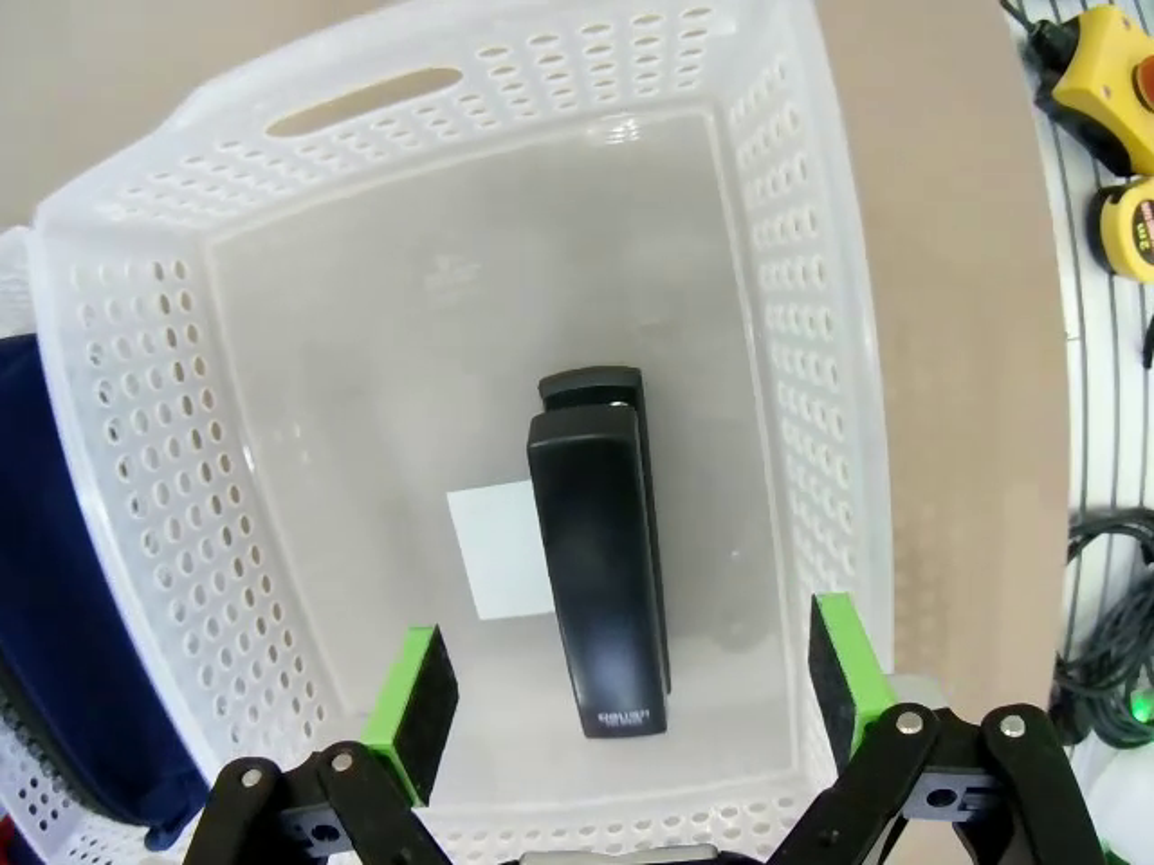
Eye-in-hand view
> Is the stapler's width under 6.4 centimeters? Write 1 for yes and 0 for no.
1
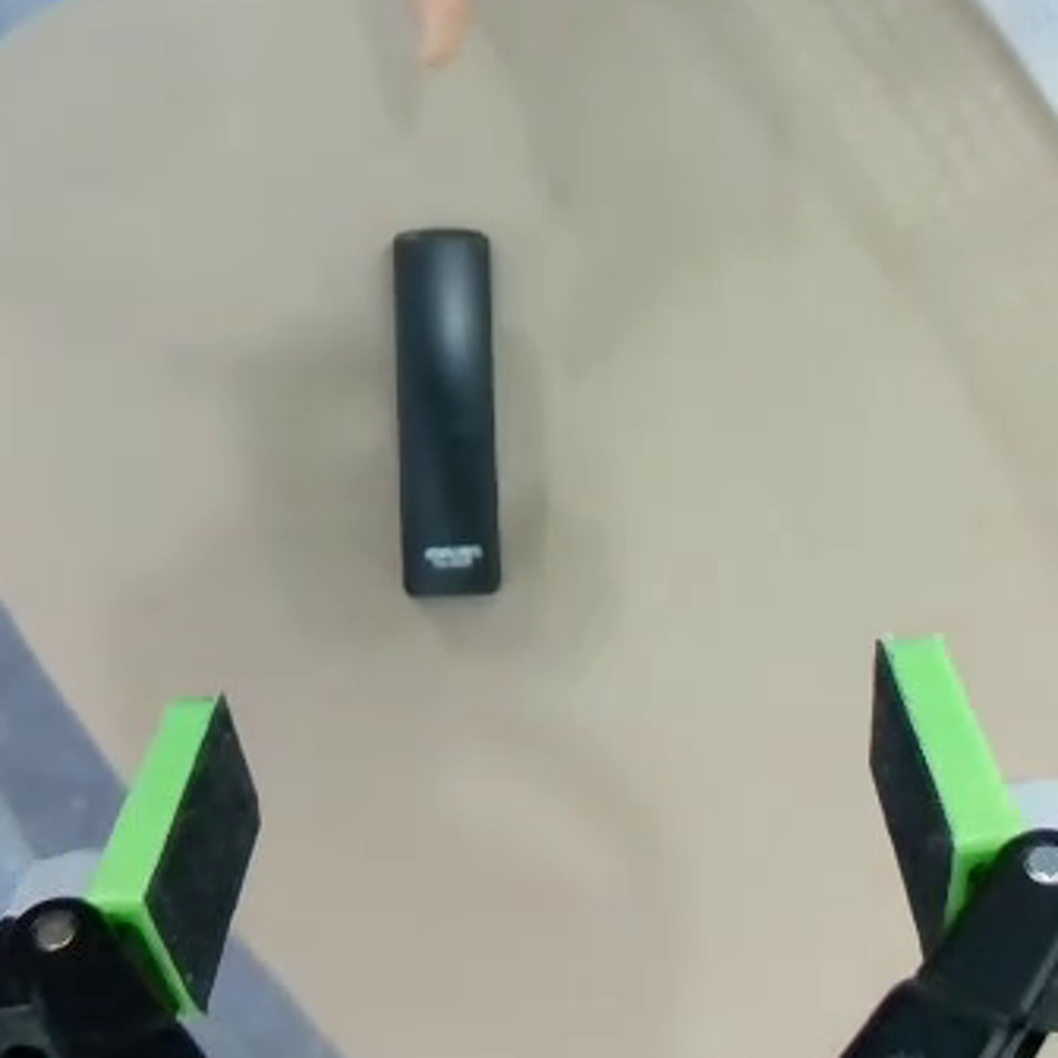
> Is the small black plastic stapler's width under 4 centimeters? Write 1 for yes and 0 for no.
1
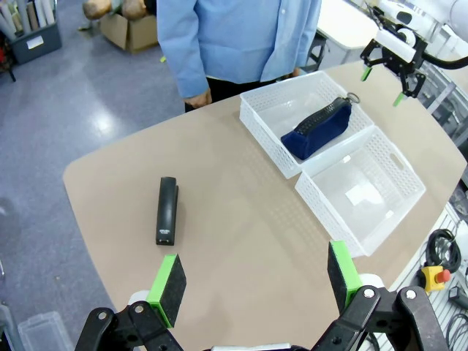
> Is the black stapler's width under 7.5 centimeters? Write 1 for yes and 0 for no.
1
